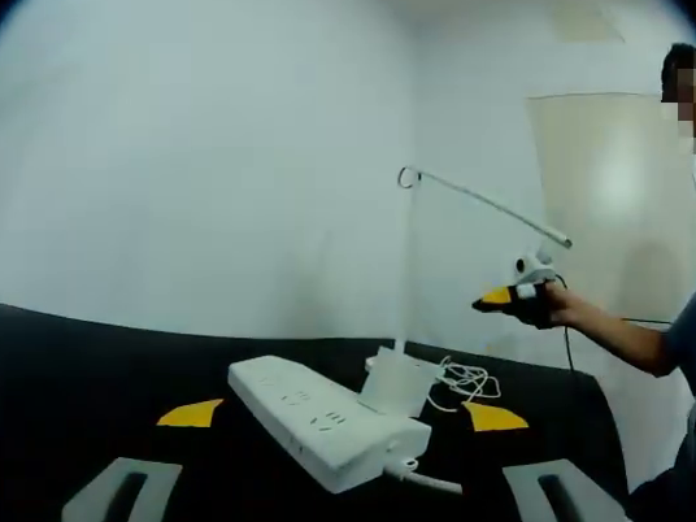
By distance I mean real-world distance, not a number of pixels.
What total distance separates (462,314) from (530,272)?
433mm

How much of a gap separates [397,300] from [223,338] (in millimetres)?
619

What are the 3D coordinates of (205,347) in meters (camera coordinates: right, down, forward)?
(-0.259, 0.154, 0.435)

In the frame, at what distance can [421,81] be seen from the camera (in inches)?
43.20

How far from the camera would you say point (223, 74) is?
1.681 ft

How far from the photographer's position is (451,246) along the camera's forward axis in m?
0.887

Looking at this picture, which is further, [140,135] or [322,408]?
[140,135]

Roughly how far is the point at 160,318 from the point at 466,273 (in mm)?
849

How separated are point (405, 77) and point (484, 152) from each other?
544mm

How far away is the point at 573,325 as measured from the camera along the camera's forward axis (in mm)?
339

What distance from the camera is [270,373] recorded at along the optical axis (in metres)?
0.259

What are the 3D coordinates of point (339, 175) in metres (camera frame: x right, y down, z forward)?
(-0.024, -0.247, 0.773)

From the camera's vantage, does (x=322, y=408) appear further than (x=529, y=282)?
No

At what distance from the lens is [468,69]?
88.6 centimetres

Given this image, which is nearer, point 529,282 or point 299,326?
point 529,282

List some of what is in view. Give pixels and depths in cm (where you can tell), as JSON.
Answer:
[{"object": "white power strip", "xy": [326, 423], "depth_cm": 16.8}, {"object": "white desk lamp", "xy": [403, 378], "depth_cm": 19.6}, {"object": "pale panel", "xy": [616, 194]}, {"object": "black table", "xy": [38, 375]}]

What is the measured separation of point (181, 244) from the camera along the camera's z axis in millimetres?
485

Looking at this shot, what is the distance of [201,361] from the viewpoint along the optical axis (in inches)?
13.94
